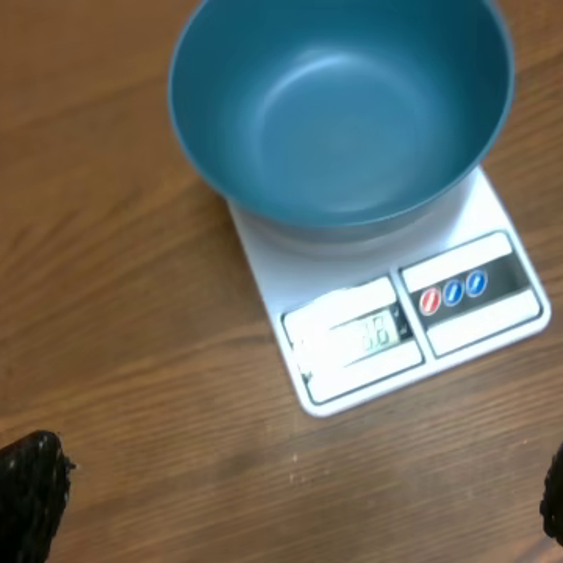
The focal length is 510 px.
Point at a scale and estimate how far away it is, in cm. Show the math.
Pixel: (399, 304)
Opposite edges: (269, 314), (513, 226)
Size in the image = sqrt((513 - 269)**2 + (314 - 226)**2) = 259 px
Actual size ~ 15.1 cm
Distance from the camera = focal length * actual size / size in the image = 510 * 15.1 / 259 = 29.7 cm
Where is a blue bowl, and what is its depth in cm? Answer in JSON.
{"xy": [340, 96], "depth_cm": 30.7}
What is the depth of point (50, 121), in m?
0.38
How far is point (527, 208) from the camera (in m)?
0.32
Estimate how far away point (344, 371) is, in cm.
28.5
